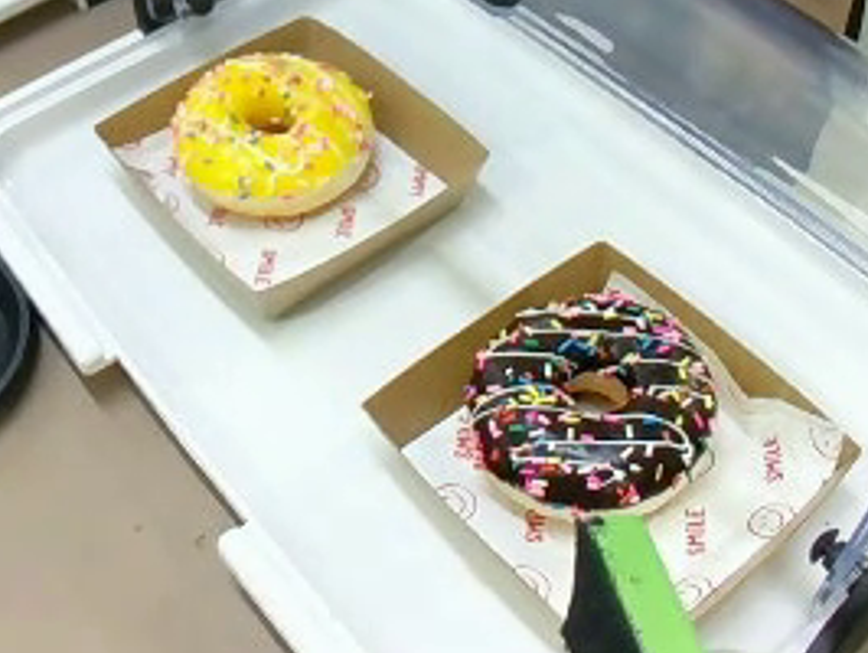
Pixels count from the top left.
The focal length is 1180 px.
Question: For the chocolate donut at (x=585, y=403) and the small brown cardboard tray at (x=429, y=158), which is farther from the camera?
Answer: The small brown cardboard tray, by depth.

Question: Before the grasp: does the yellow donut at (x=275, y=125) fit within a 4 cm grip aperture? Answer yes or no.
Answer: no

